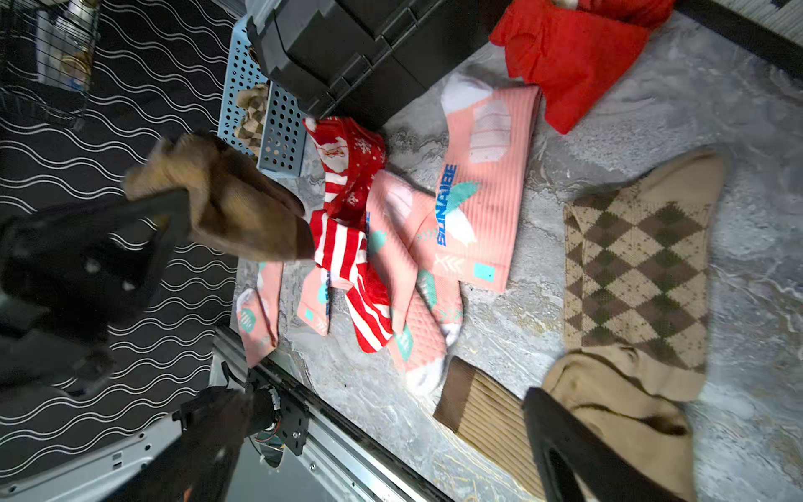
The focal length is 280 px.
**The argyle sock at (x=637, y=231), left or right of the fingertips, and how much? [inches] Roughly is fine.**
Approximately 8 in to the right.

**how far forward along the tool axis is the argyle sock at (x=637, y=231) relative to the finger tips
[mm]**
The argyle sock at (x=637, y=231): 141 mm.

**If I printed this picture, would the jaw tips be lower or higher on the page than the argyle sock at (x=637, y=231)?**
The jaw tips are lower in the picture.

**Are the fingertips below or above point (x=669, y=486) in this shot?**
In the shot, the fingertips are above point (x=669, y=486).

